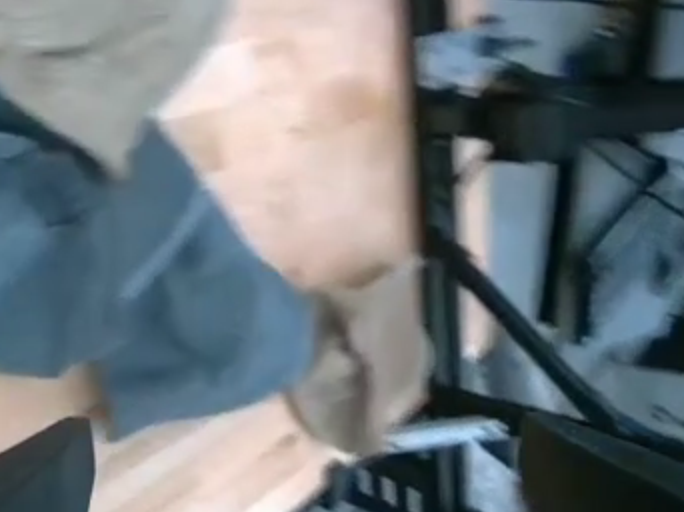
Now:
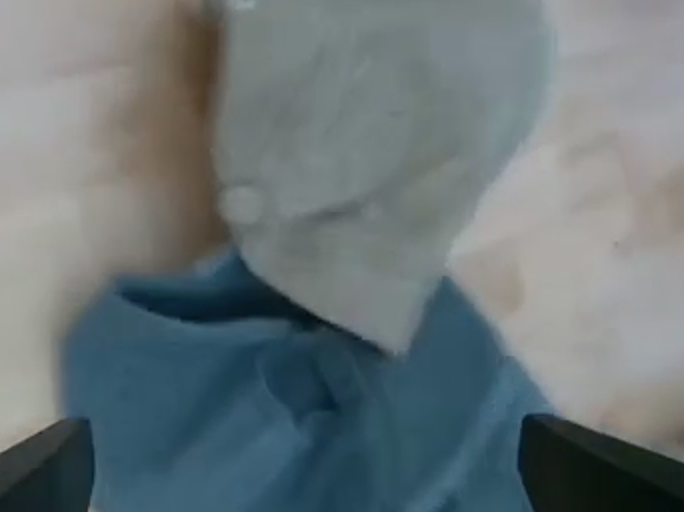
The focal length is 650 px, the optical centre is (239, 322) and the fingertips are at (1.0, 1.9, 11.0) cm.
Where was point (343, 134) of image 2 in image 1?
out of view
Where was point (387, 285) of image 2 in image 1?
[104, 108]
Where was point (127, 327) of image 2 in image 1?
out of view
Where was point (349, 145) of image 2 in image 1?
out of view
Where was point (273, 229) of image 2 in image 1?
[16, 56]
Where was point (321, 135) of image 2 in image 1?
out of view
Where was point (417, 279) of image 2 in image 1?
[128, 108]
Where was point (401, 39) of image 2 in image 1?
out of view
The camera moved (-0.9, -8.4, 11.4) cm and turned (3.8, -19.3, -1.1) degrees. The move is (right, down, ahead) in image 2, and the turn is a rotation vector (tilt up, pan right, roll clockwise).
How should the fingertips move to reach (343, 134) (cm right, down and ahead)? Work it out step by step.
In image 1: out of view, so can't triangulate
Estimated depth: about 26.8 cm
Right of the camera = (x - centre x) * depth / focal length = (343 - 239) * 26.8 / 650 = 4.3 cm
Down from the camera = (y - centre y) * depth / focal length = (134 - 322) * 26.8 / 650 = -7.8 cm
From the fingertips = (right, down, depth) - fingertips = (4.3, -7.8, 26.8) - (1.0, 1.9, 11.0) = (3.3, -9.7, 15.8) cm
Between the fingers? no
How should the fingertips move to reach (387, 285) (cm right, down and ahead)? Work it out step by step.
In image 1: (104, 108)
Lens distortion: small
With the camera's turn undone = (104, 108) rotated by (-3.8, 19.3, 1.1) degrees = (329, 157)
Shift in y = 157 - 285 = -128 px
Pixels from centre = 157 - 322 = -165 px
Depth = (focal length * move down - pixels from centre * move ahead) / shift = (650 * (-8.4) - (-165) * 11.4) / (-128) = (-5460 - (-1881)) / (-128) = -3579 / (-128) = 28.0 cm
Right of the camera = (x - centre x) * depth / focal length = (387 - 239) * 28.0 / 650 = 6.4 cm
Down from the camera = (y - centre y) * depth / focal length = (285 - 322) * 28.0 / 650 = -1.6 cm
From the fingertips = (right, down, depth) - fingertips = (6.4, -1.6, 28.0) - (1.0, 1.9, 11.0) = (5.4, -3.5, 17.0) cm
Between the fingers? no
